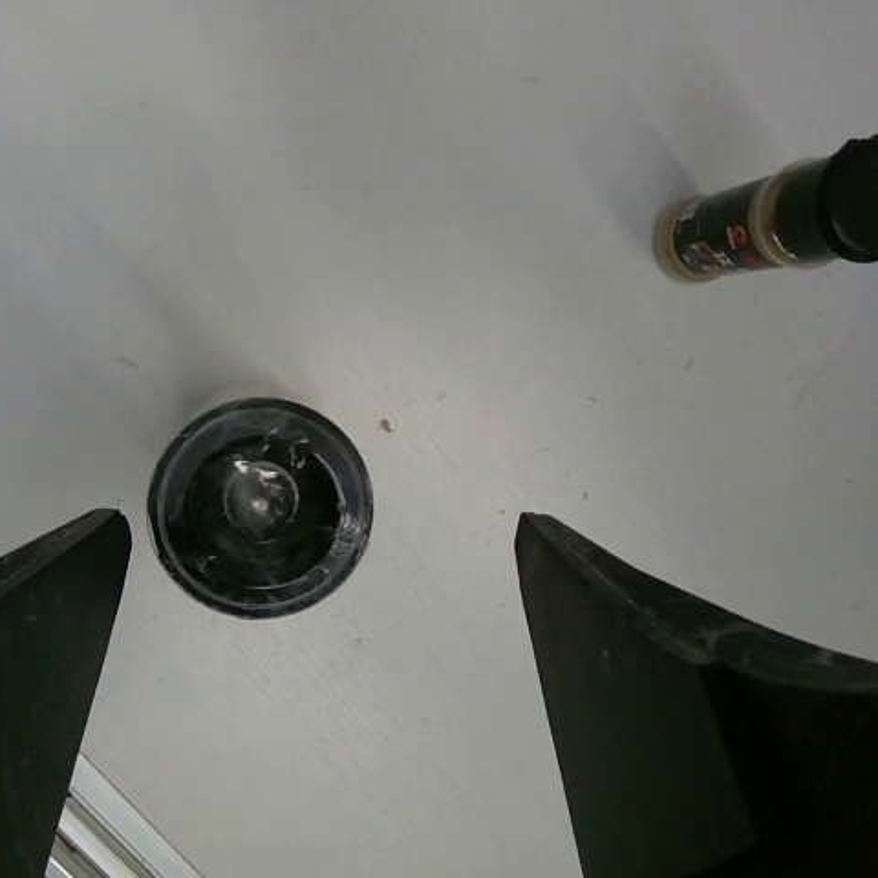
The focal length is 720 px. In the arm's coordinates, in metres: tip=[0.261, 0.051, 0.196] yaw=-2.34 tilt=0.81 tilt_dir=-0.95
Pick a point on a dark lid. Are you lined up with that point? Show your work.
Dark lid: at (262, 507)
Spot straight below the gripper: (292, 490)
Offset right in the picture ≈ -0.008 m
Offset up in the picture ≈ -0.005 m
Picture right, in the arm's axes = (cos(yaw), sin(yaw)) = (cos(-2.34), sin(-2.34)) = (-0.696, -0.718)
Picture up, in the arm's axes = (-sin(yaw), cos(yaw)) = (0.718, -0.696)
Move = offset right × picture right + offset up × picture up = -0.008 × (-0.696, -0.718) + (-0.005) × (0.718, -0.696) = (0.002, 0.009) m
Goal = tip + move = (0.261, 0.051) + (0.002, 0.009) = (0.263, 0.060) m
Length of the move = √(0.002² + 0.009²) = 0.009 m
Lined up (within 0.02 m)? 0.009 < 0.02, so yes
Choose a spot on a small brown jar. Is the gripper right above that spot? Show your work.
Small brown jar: at (789, 209)
Spot straight below the gripper: (292, 490)
Offset right in the picture ≈ 0.182 m
Offset up in the picture ≈ 0.093 m
Picture right, in the arm's axes = (cos(yaw), sin(yaw)) = (cos(-2.34), sin(-2.34)) = (-0.696, -0.718)
Picture up, in the arm's axes = (-sin(yaw), cos(yaw)) = (0.718, -0.696)
Move = offset right × picture right + offset up × picture up = 0.182 × (-0.696, -0.718) + 0.093 × (0.718, -0.696) = (-0.060, -0.195) m
Goal = tip + move = (0.261, 0.051) + (-0.060, -0.195) = (0.201, -0.144) m
Length of the move = √((-0.060)² + (-0.195)²) = 0.204 m
Lined up (within 0.02 m)? 0.204 ≥ 0.02, so no
